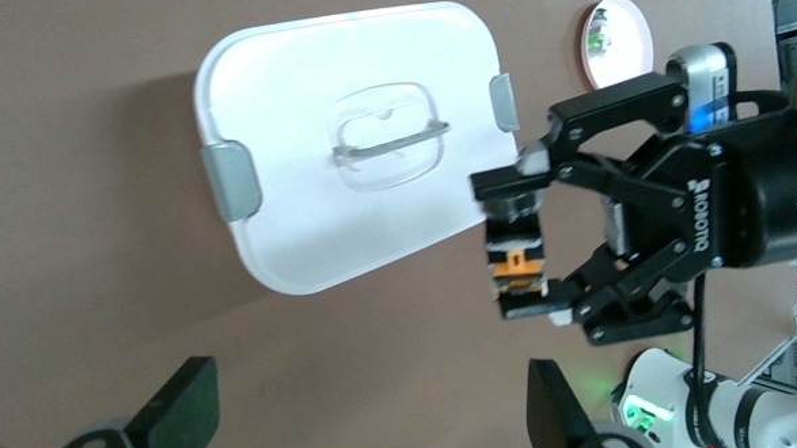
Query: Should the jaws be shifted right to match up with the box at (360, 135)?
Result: No
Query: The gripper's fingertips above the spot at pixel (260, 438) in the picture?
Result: Yes
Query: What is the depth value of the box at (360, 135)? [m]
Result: 0.496 m
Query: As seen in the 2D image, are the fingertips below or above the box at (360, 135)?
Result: Below
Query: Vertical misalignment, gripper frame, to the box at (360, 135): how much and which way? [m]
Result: Up by 0.084 m
